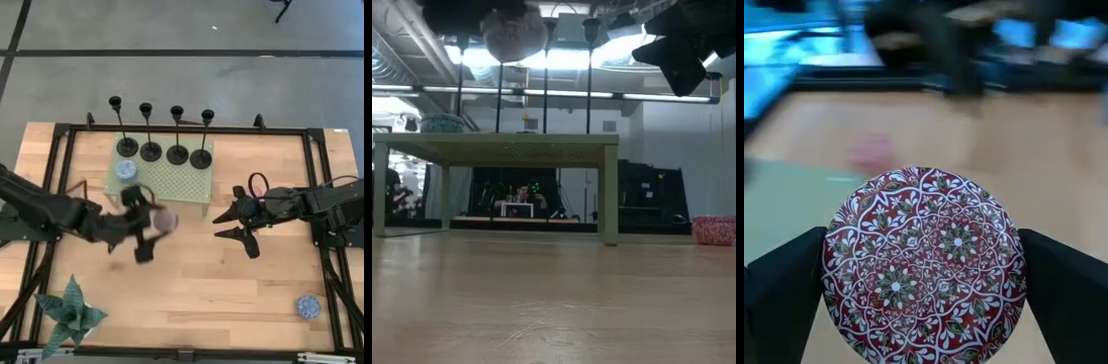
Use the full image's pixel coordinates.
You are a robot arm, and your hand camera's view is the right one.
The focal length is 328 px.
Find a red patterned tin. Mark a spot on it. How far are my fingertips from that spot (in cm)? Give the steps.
Where the fingertips would meet: at (921, 242), depth ≈ 11.0 cm
Red patterned tin: at (924, 265), depth ≈ 9.2 cm
Ahead = object depth - fingertip depth = 9.2 - 11.0 = -1.8 cm
Right of the fingertips ≈ -0.1 cm
Down from the fingertips ≈ 0.3 cm
Total distance = √(ahead² + right² + down²) = √((-1.8)² + (-0.1)² + 0.3²) = 1.8 cm
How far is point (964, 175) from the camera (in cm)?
44.8
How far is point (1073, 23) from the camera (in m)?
0.233
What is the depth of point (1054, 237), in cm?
36.0
